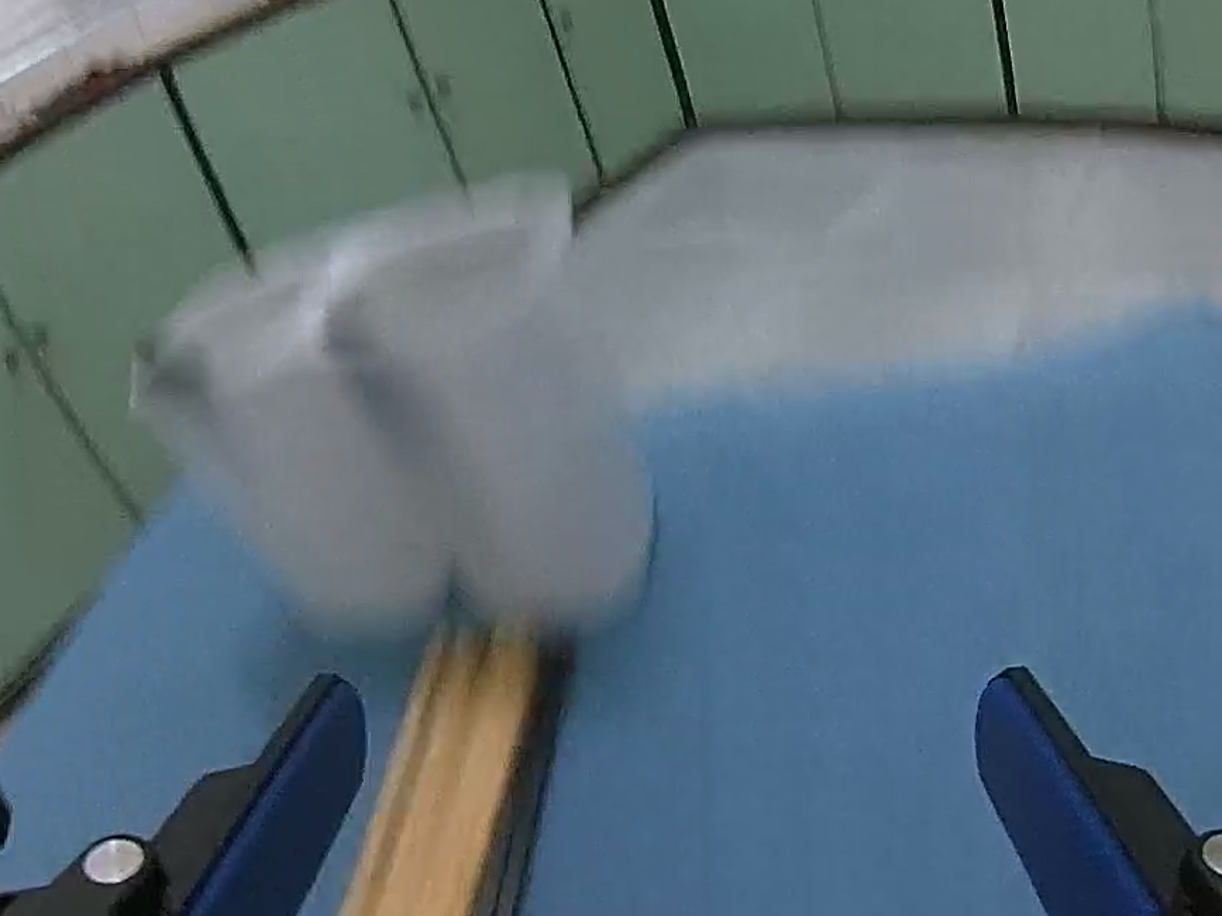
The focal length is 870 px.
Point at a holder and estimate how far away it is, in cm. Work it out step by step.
Position in the image: (417, 429)
Opposite edges: (389, 447), (614, 383)
Size in the image = √((614 - 389)² + (447 - 383)²) = 234 px
Actual size ≈ 6.9 cm
Distance from the camera = focal length × actual size / size in the image = 870 × 6.9 / 234 = 25.7 cm
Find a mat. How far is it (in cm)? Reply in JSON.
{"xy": [953, 612], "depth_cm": 25.0}
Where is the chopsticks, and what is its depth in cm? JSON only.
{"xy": [424, 894], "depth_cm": 21.1}
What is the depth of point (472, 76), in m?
1.731
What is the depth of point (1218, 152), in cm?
156.5
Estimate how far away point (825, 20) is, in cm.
199.0
